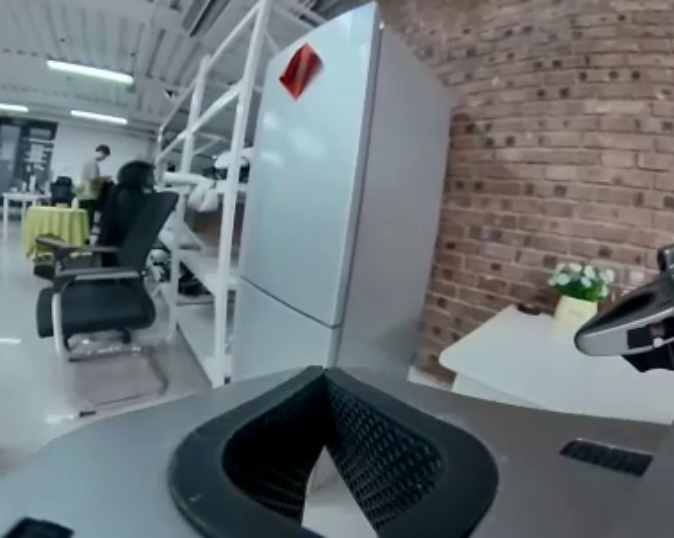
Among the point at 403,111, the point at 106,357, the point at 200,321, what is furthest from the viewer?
the point at 200,321

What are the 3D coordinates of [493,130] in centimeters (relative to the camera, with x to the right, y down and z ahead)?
(60.1, -50.7, 87.3)

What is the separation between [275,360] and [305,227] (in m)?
0.437

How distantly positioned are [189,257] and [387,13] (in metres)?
1.844

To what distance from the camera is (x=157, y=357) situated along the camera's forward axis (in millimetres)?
1401

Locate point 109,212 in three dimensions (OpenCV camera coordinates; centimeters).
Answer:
(-120.7, -27.2, 114.0)

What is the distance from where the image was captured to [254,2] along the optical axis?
4.663 ft

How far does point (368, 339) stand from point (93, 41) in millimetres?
4417

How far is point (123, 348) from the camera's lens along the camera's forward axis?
1.349 m

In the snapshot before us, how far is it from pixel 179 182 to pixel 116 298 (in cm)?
65.9

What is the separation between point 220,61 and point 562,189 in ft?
6.302

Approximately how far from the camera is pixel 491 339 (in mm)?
552

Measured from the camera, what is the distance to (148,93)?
324.1 cm

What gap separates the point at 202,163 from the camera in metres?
2.207

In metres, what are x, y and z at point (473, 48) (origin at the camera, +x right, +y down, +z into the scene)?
(0.596, -0.904, 0.859)

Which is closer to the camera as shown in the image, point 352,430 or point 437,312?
point 352,430

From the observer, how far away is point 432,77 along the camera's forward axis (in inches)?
30.57

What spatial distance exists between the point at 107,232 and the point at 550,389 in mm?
1805

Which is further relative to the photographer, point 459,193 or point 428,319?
point 428,319

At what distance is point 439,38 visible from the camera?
0.952 m

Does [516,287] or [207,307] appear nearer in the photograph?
[516,287]

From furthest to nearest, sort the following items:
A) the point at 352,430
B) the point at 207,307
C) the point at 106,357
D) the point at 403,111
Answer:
the point at 207,307 → the point at 106,357 → the point at 403,111 → the point at 352,430

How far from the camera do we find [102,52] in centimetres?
213.1
